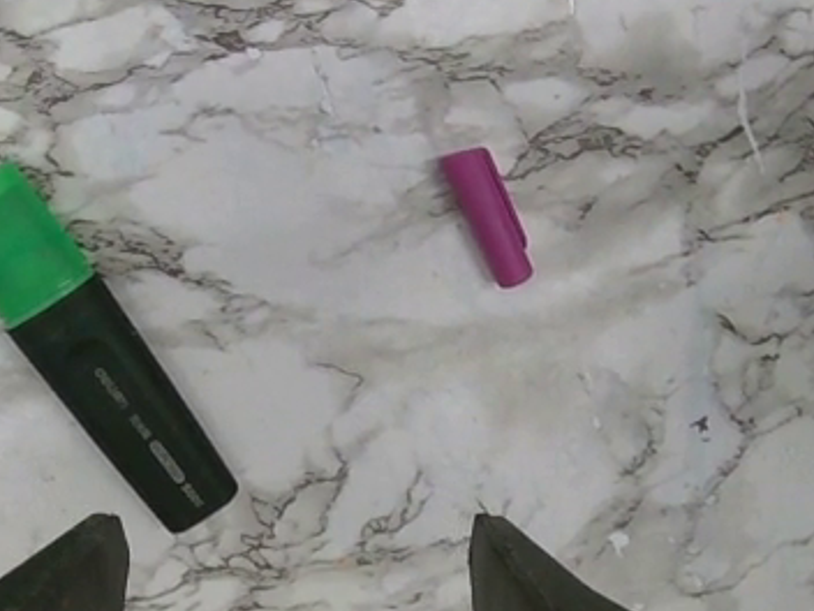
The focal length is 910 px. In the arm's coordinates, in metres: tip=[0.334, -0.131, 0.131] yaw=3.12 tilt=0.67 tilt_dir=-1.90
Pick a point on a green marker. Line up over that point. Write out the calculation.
Green marker: at (121, 410)
Spot straight below the gripper: (221, 390)
Offset right in the picture: about -0.028 m
Offset up in the picture: about -0.001 m
Picture right, in the arm's axes = (cos(yaw), sin(yaw)) = (cos(3.12), sin(3.12)) = (-1.000, 0.022)
Picture up, in the arm's axes = (-sin(yaw), cos(yaw)) = (-0.022, -1.000)
Move = offset right * picture right + offset up * picture up = -0.028 * (-1.000, 0.022) + (-0.001) * (-0.022, -1.000) = (0.028, 0.000) m
Goal = tip + move = (0.334, -0.131) + (0.028, 0.000) = (0.362, -0.131) m
Distance to move = sqrt(0.028^2 + 0.000^2) = 0.028 m
Lined up before the move (within 0.02 m)? 0.028 >= 0.02, so no
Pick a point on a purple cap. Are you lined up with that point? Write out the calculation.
Purple cap: at (486, 216)
Spot straight below the gripper: (221, 390)
Offset right in the picture: about 0.073 m
Offset up in the picture: about 0.049 m
Picture right, in the arm's axes = (cos(yaw), sin(yaw)) = (cos(3.12), sin(3.12)) = (-1.000, 0.022)
Picture up, in the arm's axes = (-sin(yaw), cos(yaw)) = (-0.022, -1.000)
Move = offset right * picture right + offset up * picture up = 0.073 * (-1.000, 0.022) + 0.049 * (-0.022, -1.000) = (-0.074, -0.047) m
Goal = tip + move = (0.334, -0.131) + (-0.074, -0.047) = (0.260, -0.178) m
Distance to move = sqrt((-0.074)^2 + (-0.047)^2) = 0.088 m
Lined up (within 0.02 m)? 0.088 >= 0.02, so no
